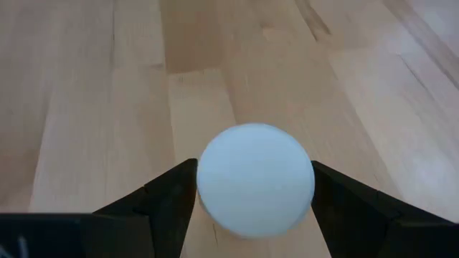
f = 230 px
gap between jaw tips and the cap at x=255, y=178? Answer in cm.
2.7 centimetres.

